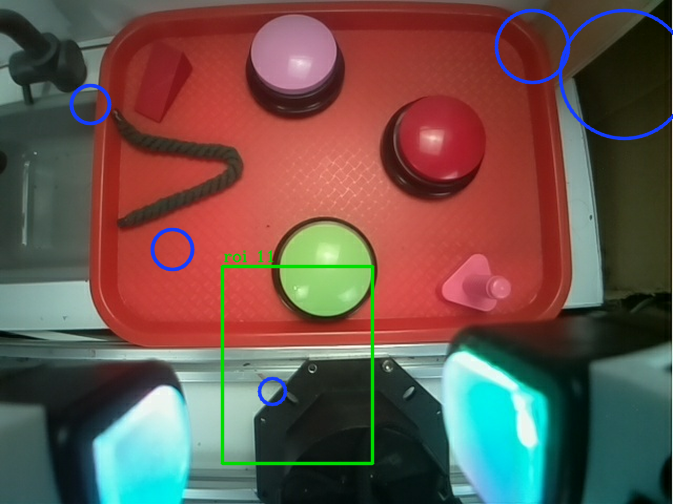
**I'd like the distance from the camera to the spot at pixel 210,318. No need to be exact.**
about 287 mm

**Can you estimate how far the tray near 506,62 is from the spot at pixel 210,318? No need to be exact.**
about 353 mm

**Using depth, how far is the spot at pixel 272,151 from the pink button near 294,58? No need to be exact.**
about 76 mm

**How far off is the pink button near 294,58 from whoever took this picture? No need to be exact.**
about 269 mm

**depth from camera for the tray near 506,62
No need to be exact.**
about 307 mm

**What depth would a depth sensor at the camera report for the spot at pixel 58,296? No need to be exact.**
about 291 mm

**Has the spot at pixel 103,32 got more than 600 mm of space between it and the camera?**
no

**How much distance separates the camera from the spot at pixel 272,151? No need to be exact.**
about 299 mm

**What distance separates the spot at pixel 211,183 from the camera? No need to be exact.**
about 292 mm

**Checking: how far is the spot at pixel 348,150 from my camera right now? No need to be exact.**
about 300 mm

